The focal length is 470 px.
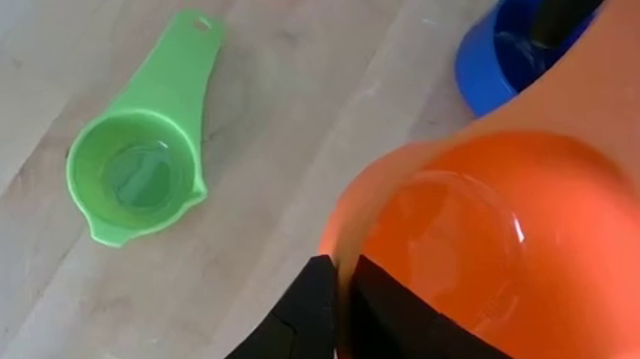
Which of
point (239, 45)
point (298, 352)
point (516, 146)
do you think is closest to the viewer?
point (298, 352)

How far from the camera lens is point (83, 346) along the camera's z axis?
247 mm

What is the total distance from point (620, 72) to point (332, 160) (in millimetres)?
199

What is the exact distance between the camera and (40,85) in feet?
0.86

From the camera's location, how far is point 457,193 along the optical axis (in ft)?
0.41

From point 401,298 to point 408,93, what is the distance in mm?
256

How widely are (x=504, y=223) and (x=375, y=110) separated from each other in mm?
191

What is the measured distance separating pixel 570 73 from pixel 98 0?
0.27 metres

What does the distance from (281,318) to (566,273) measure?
0.287 ft

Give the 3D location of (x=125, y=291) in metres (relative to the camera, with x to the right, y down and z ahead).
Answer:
(-0.111, 0.064, 0.256)

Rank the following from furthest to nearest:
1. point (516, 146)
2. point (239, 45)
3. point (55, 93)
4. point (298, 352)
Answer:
point (239, 45) > point (55, 93) > point (516, 146) > point (298, 352)

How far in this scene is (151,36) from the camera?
281 millimetres

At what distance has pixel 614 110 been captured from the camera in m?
0.11

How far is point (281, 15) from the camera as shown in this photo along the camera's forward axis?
30.4cm

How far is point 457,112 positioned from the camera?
325 millimetres

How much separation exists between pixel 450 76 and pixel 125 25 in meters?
0.21

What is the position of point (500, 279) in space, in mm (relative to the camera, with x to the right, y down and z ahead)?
(50, 28, 130)

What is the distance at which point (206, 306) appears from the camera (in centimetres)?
26.6

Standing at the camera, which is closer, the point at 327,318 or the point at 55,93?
the point at 327,318

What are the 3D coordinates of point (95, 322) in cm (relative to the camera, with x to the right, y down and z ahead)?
(-12.6, 8.1, 25.0)

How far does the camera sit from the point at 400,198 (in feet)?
0.41

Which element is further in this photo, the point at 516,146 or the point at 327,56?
the point at 327,56

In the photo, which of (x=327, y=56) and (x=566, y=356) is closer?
(x=566, y=356)
